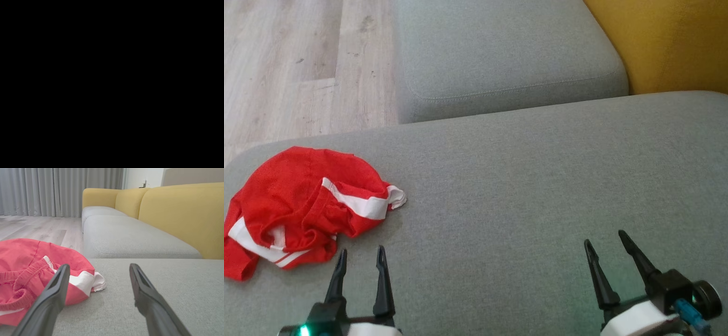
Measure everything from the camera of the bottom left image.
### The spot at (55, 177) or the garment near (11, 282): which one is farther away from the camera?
The spot at (55, 177).

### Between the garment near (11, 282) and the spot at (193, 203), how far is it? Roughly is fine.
101 centimeters.

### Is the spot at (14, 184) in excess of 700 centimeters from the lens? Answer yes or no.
No.

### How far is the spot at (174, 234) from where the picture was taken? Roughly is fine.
108 centimeters.

